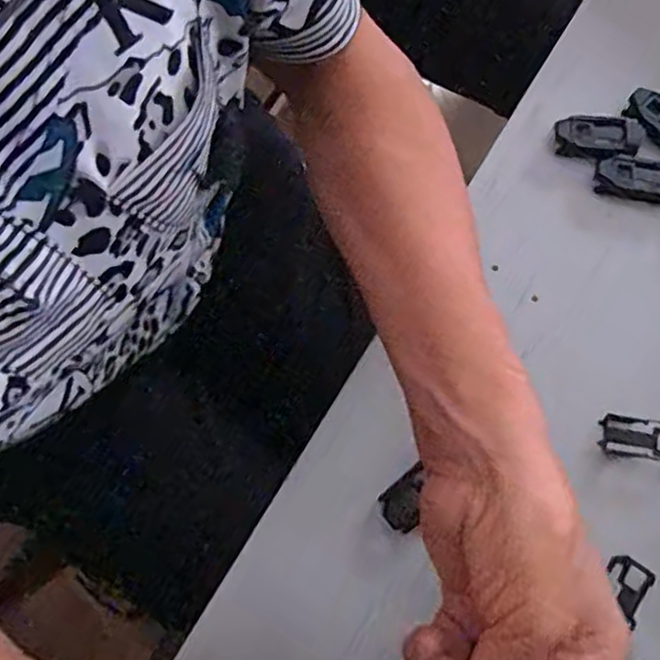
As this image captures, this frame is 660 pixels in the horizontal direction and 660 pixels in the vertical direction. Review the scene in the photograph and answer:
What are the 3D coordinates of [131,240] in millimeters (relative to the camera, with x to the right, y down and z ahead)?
(-75, -36, 263)

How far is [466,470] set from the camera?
0.26 metres

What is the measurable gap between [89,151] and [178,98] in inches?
1.54

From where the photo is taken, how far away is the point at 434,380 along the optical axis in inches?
10.81

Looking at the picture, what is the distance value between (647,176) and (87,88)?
0.963 ft

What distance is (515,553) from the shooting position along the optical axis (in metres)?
0.24

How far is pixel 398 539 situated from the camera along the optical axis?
351 millimetres

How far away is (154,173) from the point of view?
0.25m

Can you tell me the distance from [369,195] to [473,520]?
0.462 ft

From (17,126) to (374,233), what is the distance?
0.15 meters

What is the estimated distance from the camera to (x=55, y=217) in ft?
0.78

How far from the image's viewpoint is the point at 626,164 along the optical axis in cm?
35.7

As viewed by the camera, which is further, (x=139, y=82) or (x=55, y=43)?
(x=139, y=82)

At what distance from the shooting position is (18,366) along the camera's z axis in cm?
26.4

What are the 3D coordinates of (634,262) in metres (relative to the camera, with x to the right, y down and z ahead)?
(0.169, -0.038, 0.357)

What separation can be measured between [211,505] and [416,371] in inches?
9.79

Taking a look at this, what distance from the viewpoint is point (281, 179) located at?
1.474ft

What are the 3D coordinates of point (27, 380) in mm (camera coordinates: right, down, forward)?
(-112, 16, 272)

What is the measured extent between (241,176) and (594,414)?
0.884 ft
